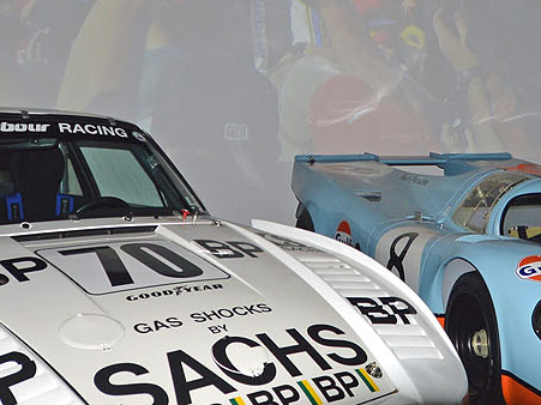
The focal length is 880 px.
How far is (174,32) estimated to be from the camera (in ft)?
23.5

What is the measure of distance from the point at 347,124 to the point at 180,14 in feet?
5.25

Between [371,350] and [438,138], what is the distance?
5781 millimetres

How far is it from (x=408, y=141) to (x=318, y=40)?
1.16 meters

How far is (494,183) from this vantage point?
152 inches

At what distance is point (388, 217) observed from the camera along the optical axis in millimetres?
4275

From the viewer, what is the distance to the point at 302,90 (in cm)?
739

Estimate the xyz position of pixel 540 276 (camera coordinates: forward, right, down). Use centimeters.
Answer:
(279, 89, 25)

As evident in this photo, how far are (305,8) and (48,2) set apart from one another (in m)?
1.98

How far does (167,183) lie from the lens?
2932mm

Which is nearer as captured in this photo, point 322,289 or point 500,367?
point 322,289

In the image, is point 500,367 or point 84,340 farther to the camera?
point 500,367

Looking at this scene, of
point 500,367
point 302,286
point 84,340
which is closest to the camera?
point 84,340

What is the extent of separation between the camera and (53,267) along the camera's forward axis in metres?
2.20

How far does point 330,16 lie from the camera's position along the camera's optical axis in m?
7.47

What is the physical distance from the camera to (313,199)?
497cm

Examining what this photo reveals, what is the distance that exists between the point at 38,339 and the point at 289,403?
51cm

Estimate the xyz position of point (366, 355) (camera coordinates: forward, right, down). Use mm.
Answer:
(1981, 224, 342)

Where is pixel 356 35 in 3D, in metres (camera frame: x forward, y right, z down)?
(7.48, 0.77, -1.44)

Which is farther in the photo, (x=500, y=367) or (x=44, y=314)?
(x=500, y=367)

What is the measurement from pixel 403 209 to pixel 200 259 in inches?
85.3

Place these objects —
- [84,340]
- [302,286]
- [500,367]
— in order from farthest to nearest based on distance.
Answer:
[500,367] → [302,286] → [84,340]

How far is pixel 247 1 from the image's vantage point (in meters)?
7.33
